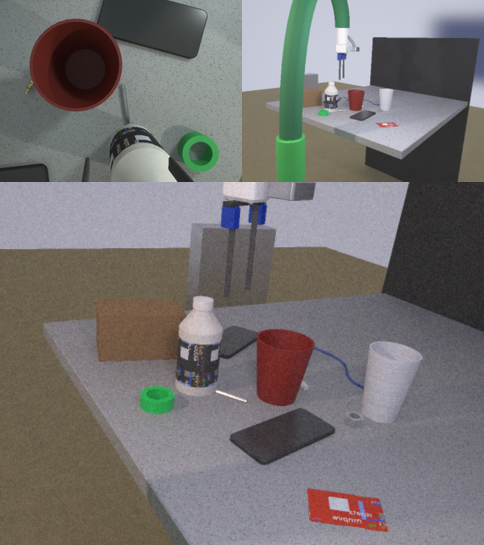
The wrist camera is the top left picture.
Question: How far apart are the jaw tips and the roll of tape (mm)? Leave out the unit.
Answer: 204

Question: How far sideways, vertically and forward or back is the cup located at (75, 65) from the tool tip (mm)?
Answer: left: 53, up: 73, forward: 161

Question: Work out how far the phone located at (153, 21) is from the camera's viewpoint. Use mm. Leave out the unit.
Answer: 292

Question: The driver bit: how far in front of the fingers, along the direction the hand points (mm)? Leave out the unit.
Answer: 157

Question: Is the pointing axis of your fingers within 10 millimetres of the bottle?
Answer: no

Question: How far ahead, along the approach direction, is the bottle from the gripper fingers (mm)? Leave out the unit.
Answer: 54

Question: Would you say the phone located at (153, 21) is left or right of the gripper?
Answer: right

